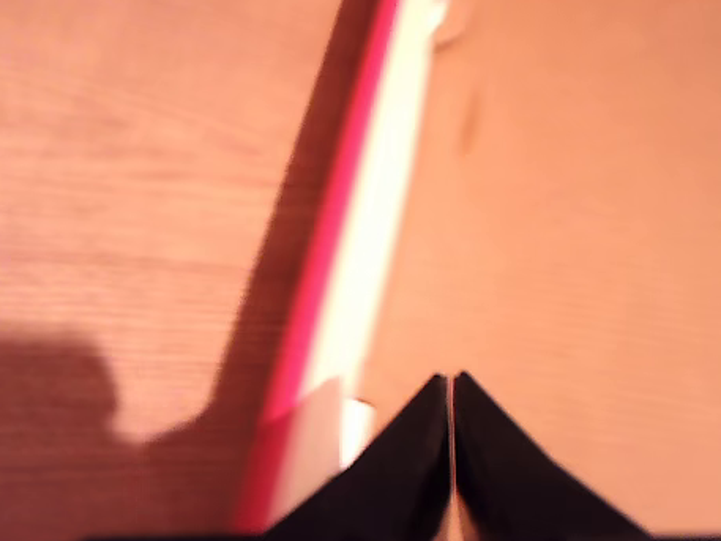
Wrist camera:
Query: Work out whether the spot at (95, 171) or the spot at (16, 428) is the more distant one. Tell me briefly.
Result: The spot at (95, 171) is more distant.
Query: Quick one: the spot at (163, 103) nearer the lens than the spot at (493, 507)?
Result: no
Query: What distance separates the spot at (95, 171) from the spot at (493, 507)? Tell me briefly.
Result: It comes to 198 mm.
Query: Need to know if the spot at (122, 346) is further from the camera than the spot at (319, 109).
Result: no
Query: Guess how far the spot at (24, 325) is from the lens. Tell me briefly.
Result: It's roughly 215 mm from the lens.
Query: Can you measure the spot at (16, 428) to the spot at (163, 103)? Tell me briefly.
Result: Estimated: 122 mm.
